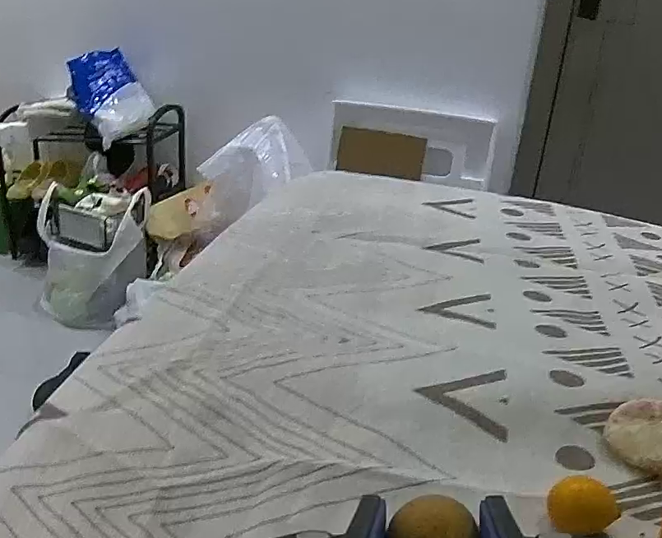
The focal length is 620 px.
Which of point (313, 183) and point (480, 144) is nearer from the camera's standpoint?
point (313, 183)

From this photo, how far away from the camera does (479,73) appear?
1609 mm

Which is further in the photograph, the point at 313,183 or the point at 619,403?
the point at 313,183

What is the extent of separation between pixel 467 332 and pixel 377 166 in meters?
1.45

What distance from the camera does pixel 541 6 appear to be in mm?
1486

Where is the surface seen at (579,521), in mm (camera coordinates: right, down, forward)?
(90, 92, 198)

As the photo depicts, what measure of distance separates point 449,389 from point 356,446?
0.185ft

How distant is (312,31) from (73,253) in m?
0.89

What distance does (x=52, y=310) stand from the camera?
1661 millimetres

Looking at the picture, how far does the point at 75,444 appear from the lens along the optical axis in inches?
9.21

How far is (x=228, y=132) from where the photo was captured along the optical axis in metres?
1.83

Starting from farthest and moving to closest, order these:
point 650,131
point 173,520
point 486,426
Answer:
point 650,131 > point 486,426 > point 173,520

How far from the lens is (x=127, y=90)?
5.703 feet

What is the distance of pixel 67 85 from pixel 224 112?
59.2cm

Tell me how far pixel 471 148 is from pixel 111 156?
107.9cm

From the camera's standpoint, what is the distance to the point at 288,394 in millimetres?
270

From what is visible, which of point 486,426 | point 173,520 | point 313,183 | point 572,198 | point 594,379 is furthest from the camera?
point 572,198

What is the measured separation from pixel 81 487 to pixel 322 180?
36.6 centimetres

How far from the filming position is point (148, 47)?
1.77 metres

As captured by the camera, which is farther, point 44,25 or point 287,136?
point 44,25

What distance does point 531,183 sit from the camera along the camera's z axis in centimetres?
169.7

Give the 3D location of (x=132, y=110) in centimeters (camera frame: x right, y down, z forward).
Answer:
(-59.3, -47.6, 170.9)

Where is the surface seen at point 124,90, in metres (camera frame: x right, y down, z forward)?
(-0.634, -0.550, 1.732)
